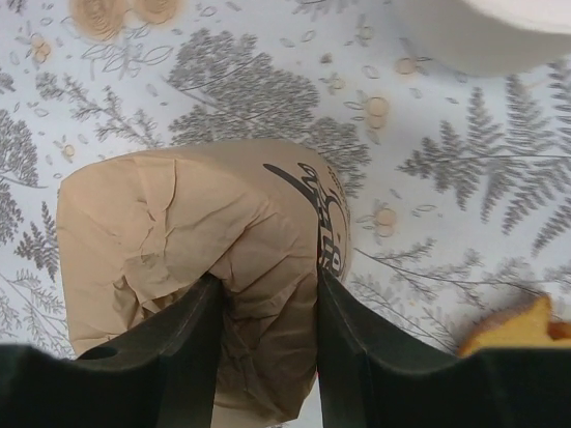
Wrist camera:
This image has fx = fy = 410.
<question>What is the depth value of the spot at pixel (144, 39)?</question>
<answer>About 243 millimetres</answer>
<question>From the camera, how far is the spot at pixel (85, 345)?</question>
<answer>About 152 millimetres</answer>
<question>Between the spot at pixel (199, 341) and the spot at pixel (85, 345), how far is it?</question>
<answer>About 86 millimetres</answer>
<question>In this picture, how far from the camera is the spot at pixel (199, 341)?</question>
<answer>About 92 millimetres</answer>
<question>Say which is more distant from the camera: the spot at pixel (27, 265) or the spot at pixel (350, 102).</question>
<answer>The spot at pixel (27, 265)</answer>
<question>How much is the distance from the spot at pixel (350, 102) to the spot at pixel (490, 223)?</question>
<answer>About 98 millimetres</answer>
<question>please estimate depth for the spot at pixel (144, 276)</question>
<answer>About 136 millimetres</answer>
